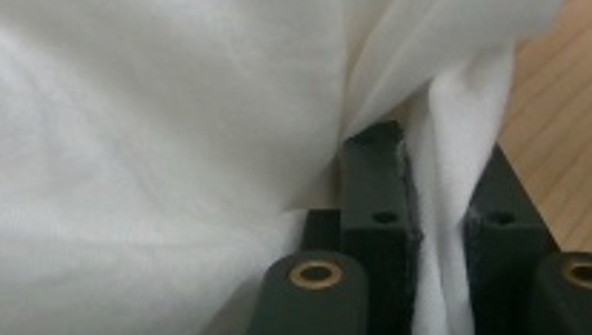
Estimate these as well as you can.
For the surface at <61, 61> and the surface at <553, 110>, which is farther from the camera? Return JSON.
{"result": "surface at <553, 110>"}
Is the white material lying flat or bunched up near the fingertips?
It is bunched up and folded near the fingertips.
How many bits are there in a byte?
Eight bits
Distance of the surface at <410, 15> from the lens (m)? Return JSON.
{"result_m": 0.107}
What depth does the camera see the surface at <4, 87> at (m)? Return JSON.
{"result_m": 0.124}
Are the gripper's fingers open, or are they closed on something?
They are closed on a fold of white fabric, which keeps them slightly apart.
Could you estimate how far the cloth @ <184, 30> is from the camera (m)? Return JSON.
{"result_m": 0.121}
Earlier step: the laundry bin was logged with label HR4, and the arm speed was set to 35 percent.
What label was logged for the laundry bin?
The laundry bin's label was HR4.
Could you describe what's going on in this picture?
A dark gripper with two fingers is pinching a piece of white fabric. The fabric spreads across the left and top of the view, and a light wood-grain surface shows on the right.
